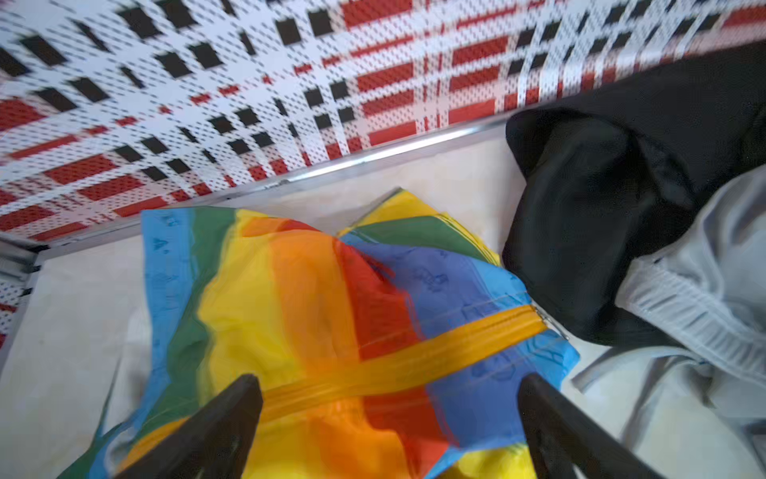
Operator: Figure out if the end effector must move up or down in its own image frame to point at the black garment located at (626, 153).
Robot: Up
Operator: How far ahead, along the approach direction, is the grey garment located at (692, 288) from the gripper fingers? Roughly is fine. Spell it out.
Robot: Eight centimetres
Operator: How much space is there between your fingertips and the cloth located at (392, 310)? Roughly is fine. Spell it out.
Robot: Six centimetres
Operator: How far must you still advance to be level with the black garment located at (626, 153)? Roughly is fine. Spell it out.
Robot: Seventeen centimetres
